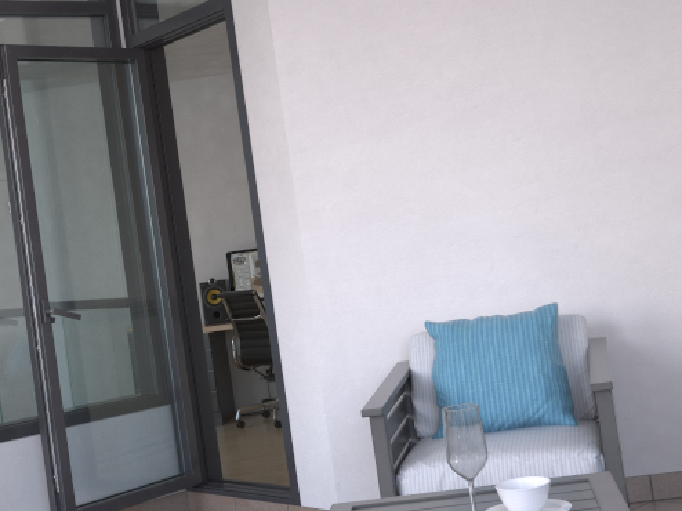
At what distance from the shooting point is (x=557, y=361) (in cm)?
428

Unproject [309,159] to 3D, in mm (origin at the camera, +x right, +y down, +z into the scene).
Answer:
(-122, -378, 4808)

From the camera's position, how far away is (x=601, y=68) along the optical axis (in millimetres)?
4668

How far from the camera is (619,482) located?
3.83 m

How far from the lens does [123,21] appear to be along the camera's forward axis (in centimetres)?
570

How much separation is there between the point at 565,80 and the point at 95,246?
2.14 m

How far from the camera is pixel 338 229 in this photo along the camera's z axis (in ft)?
15.8

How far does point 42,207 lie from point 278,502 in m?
1.58

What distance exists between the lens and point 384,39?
15.6ft

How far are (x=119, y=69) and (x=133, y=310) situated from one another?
1.09m

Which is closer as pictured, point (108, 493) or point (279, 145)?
point (279, 145)

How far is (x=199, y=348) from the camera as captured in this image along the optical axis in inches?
227

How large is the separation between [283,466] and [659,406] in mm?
2993

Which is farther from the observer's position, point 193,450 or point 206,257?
point 206,257

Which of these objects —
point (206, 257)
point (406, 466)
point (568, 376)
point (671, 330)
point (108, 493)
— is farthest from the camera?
point (206, 257)

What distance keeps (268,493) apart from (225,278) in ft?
15.3

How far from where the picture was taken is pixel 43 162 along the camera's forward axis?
519 centimetres

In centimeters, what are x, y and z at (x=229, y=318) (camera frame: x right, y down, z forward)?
(-82, 46, 908)

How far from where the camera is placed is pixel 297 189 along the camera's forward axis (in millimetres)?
4818

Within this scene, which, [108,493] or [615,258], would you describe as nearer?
[615,258]

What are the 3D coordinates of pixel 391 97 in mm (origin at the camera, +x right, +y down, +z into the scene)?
(197, -619, 4765)

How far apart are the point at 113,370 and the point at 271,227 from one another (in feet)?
3.34

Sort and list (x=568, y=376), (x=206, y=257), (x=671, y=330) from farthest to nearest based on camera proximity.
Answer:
1. (x=206, y=257)
2. (x=671, y=330)
3. (x=568, y=376)
